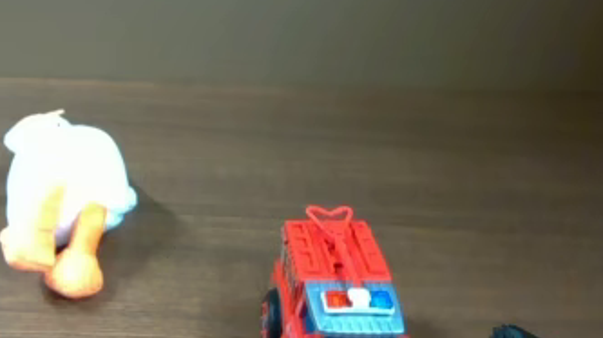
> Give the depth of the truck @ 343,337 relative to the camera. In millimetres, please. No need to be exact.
254
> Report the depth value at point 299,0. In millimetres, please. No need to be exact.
581
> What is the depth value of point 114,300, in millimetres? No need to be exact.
334
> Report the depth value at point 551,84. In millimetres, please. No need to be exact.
686
